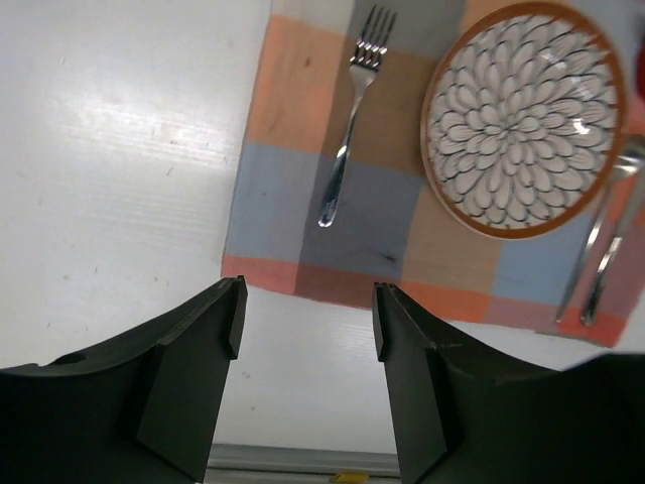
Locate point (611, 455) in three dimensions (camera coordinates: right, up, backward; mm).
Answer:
(25, -18, -34)

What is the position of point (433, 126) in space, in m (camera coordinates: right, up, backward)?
(0.101, 0.108, -0.357)

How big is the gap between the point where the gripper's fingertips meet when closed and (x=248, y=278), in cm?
22.6

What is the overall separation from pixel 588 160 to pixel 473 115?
128mm

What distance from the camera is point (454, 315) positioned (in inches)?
16.25

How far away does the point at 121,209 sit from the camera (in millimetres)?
344

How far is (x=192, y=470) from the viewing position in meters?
0.103

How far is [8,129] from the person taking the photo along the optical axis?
0.315 m

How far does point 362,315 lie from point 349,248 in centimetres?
7.5

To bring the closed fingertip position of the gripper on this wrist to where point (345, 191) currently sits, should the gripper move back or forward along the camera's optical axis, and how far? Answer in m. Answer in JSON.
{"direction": "forward", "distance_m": 0.221}

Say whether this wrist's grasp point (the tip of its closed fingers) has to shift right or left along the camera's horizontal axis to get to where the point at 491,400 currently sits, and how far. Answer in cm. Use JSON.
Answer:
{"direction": "right", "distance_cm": 2.7}

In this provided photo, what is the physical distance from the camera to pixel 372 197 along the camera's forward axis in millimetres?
375

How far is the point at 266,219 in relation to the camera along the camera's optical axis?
36.2cm

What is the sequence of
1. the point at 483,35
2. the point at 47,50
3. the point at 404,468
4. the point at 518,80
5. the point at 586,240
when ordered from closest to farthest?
the point at 404,468, the point at 47,50, the point at 483,35, the point at 518,80, the point at 586,240

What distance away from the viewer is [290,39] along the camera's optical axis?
1.086 feet

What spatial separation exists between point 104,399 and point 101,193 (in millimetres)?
324

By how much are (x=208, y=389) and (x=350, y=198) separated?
27.7 centimetres

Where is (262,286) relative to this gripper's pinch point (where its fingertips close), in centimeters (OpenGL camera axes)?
(-5.0, -2.2, -22.1)

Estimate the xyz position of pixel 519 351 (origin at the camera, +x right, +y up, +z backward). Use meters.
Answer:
(0.227, -0.122, -0.453)

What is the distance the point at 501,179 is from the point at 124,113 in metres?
0.351

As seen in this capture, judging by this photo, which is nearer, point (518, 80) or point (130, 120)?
point (130, 120)

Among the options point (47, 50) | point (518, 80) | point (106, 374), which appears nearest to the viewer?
point (106, 374)

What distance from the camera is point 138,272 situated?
1.179ft

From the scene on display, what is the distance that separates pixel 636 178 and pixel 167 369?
50.6cm

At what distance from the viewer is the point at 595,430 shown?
3.5 cm

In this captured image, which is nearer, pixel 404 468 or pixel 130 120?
pixel 404 468

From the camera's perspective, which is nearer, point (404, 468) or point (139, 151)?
point (404, 468)
